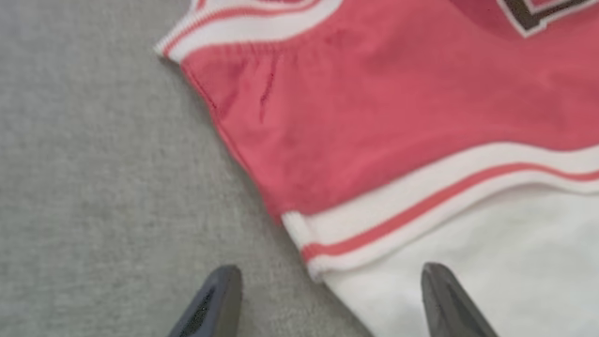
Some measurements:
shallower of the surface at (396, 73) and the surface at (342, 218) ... surface at (342, 218)
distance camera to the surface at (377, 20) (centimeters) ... 16.6
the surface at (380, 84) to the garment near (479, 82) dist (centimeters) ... 3.6
